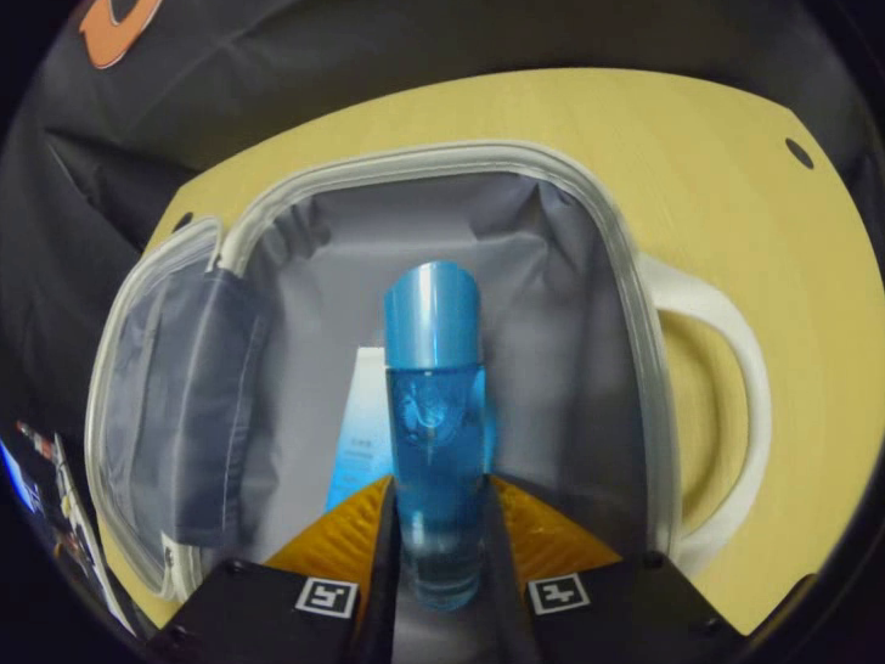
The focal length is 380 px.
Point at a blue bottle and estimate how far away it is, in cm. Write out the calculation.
Position in the image: (434, 298)
Endpoints: (391, 439), (486, 432)
Apparent size = √((486 − 391)² + (439 − 432)²) = 95 px
Real size ≈ 3.6 cm
Distance = focal length × real size ÷ apparent size = 380 × 3.6 ÷ 95 = 14.4 cm
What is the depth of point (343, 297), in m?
0.229
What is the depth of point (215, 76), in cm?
41.4
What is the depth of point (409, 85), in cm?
43.8
